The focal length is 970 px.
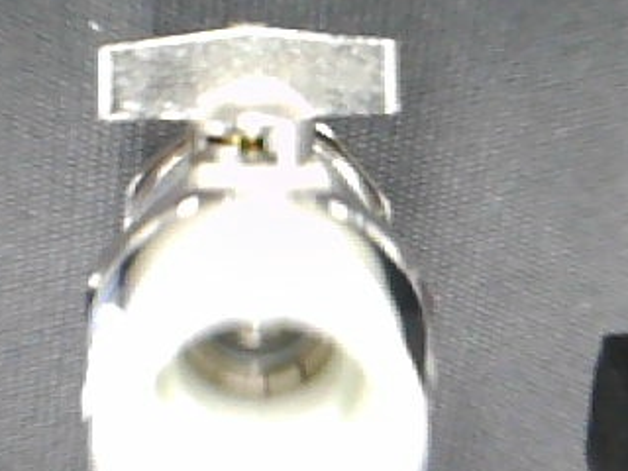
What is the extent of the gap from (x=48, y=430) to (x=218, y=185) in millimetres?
102

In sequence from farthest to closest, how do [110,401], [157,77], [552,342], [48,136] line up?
[552,342]
[48,136]
[157,77]
[110,401]

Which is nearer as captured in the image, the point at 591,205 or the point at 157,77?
the point at 157,77

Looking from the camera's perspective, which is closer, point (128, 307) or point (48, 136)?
point (128, 307)

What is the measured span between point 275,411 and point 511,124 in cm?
9.9

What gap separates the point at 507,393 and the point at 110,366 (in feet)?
0.423

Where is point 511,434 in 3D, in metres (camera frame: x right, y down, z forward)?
(0.046, 0.047, 0.239)

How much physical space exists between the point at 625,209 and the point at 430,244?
0.044 meters

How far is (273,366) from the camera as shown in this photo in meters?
0.149

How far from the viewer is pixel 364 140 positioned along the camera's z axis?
0.214 metres

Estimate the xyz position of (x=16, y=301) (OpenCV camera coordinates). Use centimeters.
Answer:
(-6.7, 1.5, 21.8)

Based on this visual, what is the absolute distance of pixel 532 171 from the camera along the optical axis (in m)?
0.219

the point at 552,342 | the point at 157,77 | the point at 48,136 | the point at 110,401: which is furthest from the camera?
the point at 552,342

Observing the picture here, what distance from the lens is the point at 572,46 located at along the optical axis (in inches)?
8.31

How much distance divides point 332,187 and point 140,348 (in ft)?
0.153

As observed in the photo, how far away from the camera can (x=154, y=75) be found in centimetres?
16.3

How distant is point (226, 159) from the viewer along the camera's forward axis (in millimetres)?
161

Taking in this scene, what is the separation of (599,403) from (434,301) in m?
0.115

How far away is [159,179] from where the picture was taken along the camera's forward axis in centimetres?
17.9

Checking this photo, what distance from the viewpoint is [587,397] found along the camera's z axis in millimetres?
237

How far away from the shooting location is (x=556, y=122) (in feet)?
0.708

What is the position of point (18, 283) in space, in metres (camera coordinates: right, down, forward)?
(-0.066, 0.011, 0.217)
